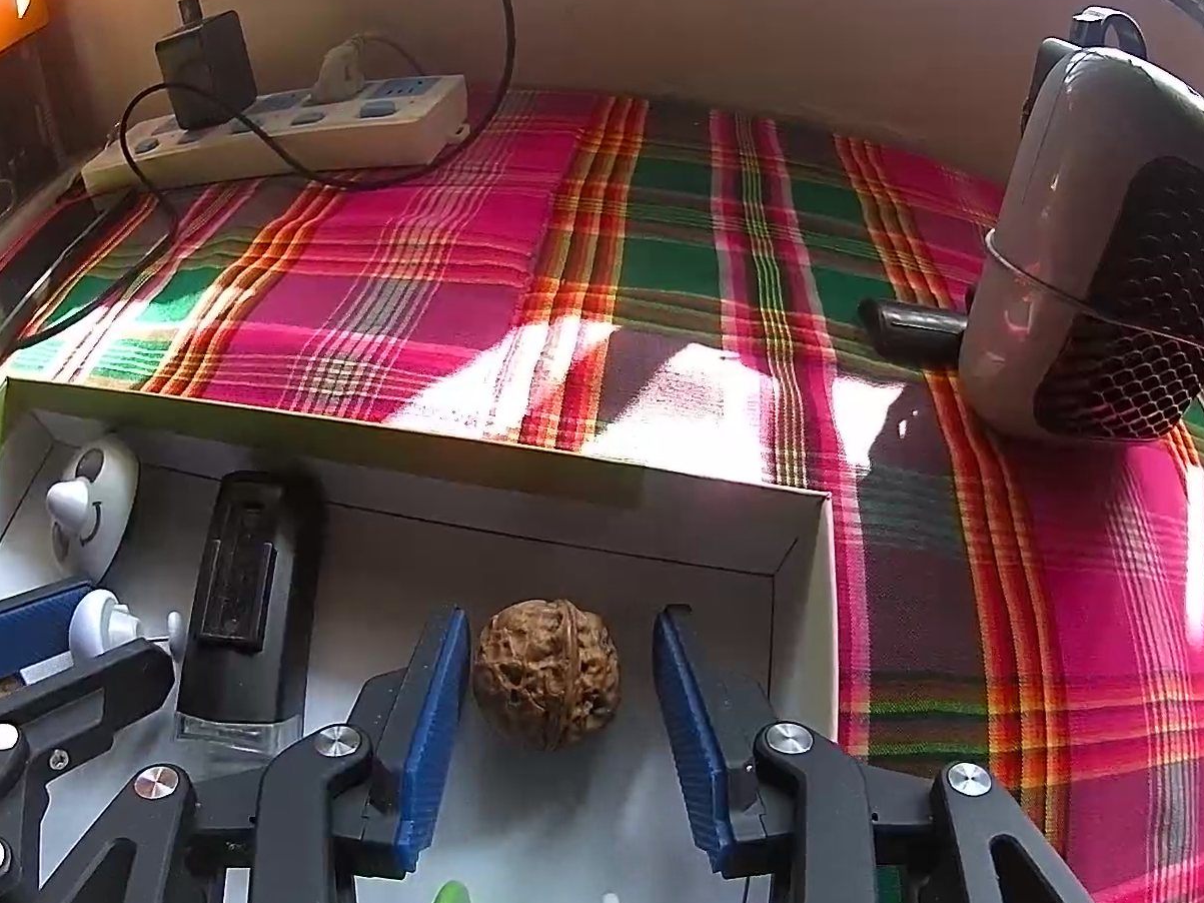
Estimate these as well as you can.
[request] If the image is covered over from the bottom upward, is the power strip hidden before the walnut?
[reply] No
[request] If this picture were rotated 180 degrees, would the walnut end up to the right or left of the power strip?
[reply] Left
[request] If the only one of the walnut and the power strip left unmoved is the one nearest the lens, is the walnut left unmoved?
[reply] Yes
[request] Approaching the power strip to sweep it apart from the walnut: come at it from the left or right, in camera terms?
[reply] Right
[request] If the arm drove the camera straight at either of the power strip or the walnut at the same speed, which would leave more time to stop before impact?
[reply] The power strip
